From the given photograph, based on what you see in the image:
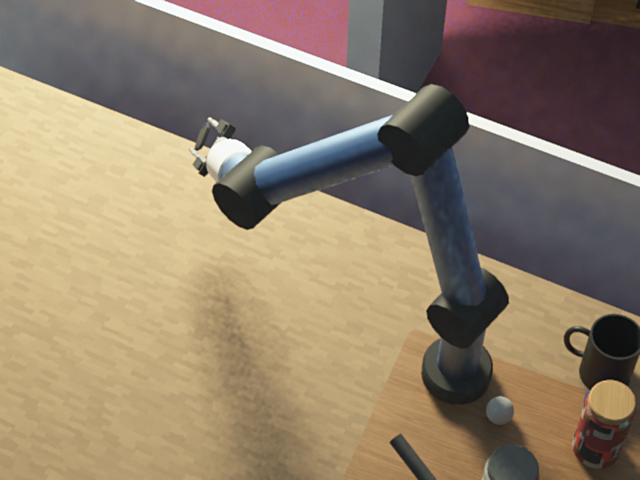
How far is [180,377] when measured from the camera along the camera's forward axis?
92.17 inches

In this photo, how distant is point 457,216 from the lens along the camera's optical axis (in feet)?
6.69

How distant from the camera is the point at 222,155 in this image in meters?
2.21

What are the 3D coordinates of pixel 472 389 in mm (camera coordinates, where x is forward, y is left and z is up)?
(2295, -234, -229)

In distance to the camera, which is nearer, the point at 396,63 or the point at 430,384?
the point at 430,384

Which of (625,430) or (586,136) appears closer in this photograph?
(625,430)

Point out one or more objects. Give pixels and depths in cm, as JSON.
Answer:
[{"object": "jar", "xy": [604, 424], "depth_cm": 215.1}, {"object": "mug", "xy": [612, 342], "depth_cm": 235.0}]

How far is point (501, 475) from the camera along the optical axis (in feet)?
7.00

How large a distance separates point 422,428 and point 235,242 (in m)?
0.46

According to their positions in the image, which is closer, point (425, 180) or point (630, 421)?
point (425, 180)

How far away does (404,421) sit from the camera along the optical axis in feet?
7.55

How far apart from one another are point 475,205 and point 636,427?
530mm

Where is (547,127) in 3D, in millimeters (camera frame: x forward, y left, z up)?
(3545, -538, 266)

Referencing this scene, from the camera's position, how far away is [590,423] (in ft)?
7.11

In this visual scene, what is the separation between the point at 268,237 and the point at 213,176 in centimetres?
29.2

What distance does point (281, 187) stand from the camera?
81.99 inches

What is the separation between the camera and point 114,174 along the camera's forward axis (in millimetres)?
2573

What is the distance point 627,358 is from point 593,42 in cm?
162.1
